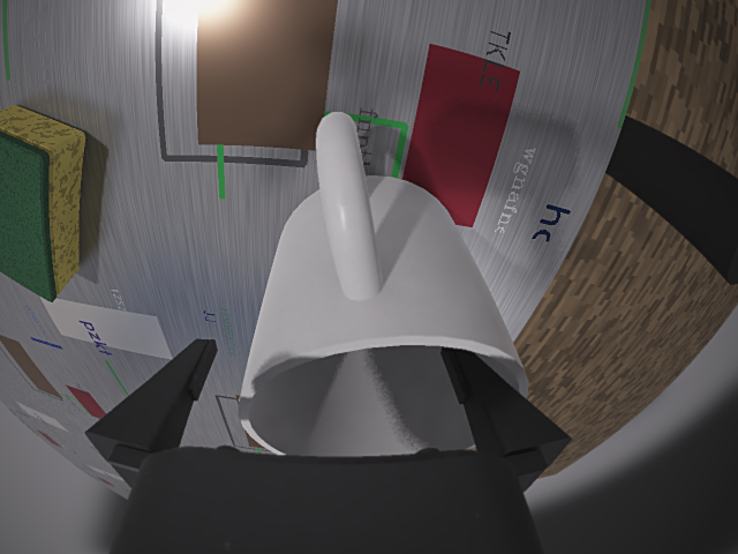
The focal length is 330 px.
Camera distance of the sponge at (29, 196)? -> approx. 8.4 cm
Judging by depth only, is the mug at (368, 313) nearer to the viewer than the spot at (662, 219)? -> yes
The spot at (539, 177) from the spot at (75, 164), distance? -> approx. 22.0 cm
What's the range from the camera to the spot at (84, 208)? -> approx. 12.6 cm
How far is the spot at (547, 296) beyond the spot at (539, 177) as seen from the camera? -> approx. 135.0 cm
